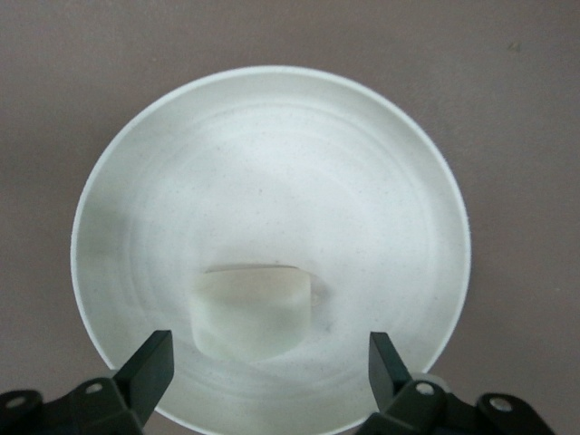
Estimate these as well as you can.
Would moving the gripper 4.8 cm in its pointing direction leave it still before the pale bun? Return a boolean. false
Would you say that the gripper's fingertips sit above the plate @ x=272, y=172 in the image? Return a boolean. false
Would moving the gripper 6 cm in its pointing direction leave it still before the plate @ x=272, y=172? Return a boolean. false
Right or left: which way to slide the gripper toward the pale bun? left
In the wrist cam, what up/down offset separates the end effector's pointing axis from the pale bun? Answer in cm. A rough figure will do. 1 cm up
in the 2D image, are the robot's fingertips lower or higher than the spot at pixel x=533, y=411 higher
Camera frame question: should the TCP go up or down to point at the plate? up
